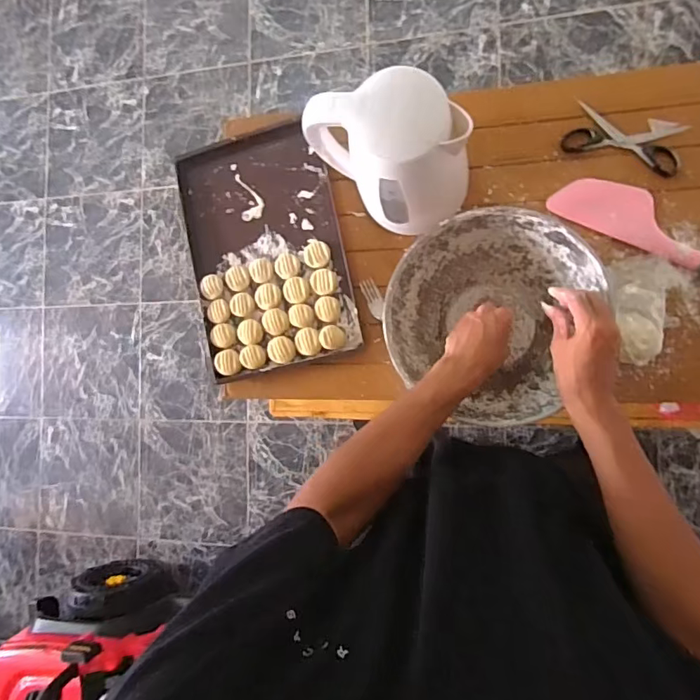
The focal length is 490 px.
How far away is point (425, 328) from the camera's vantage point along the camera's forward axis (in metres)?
0.694

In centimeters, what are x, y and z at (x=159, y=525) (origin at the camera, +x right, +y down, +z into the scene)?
(-62.3, 57.3, 161.0)

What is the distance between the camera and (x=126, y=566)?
4.984 feet

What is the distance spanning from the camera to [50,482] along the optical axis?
171.7cm

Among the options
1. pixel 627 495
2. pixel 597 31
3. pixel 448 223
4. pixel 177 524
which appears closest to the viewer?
pixel 627 495

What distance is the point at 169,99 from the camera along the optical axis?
167.3 centimetres

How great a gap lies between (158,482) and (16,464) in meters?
0.546

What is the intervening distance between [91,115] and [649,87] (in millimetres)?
1761

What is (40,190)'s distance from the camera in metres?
1.783

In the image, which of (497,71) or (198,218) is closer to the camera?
(198,218)

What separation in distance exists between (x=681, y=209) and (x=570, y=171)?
0.483 feet

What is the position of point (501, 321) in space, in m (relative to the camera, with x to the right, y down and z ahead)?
(0.180, -0.034, 0.587)

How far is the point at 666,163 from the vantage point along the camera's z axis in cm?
64.2

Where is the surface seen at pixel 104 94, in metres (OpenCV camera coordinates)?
(-0.859, -0.894, 1.724)

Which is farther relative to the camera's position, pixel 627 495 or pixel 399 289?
pixel 399 289

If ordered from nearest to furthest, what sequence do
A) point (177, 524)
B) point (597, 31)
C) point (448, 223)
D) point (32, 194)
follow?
point (448, 223) → point (597, 31) → point (177, 524) → point (32, 194)

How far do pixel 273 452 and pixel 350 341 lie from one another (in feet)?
3.045

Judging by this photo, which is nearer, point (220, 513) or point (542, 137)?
point (542, 137)

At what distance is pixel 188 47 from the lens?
1663 mm

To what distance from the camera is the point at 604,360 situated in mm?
520

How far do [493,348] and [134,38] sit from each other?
1797mm

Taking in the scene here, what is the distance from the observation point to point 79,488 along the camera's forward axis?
66.04 inches

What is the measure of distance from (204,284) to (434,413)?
424mm
